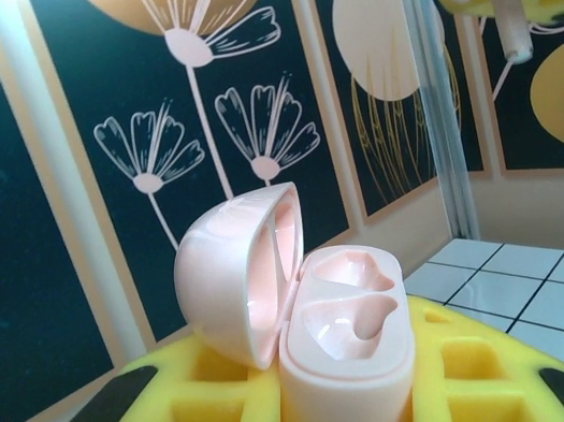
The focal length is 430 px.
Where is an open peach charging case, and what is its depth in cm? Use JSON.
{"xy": [344, 336], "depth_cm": 6.6}
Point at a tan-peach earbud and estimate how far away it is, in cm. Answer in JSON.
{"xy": [514, 29], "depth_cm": 9.3}
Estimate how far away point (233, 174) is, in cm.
52.0
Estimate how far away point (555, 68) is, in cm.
65.3
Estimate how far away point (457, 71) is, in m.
0.77
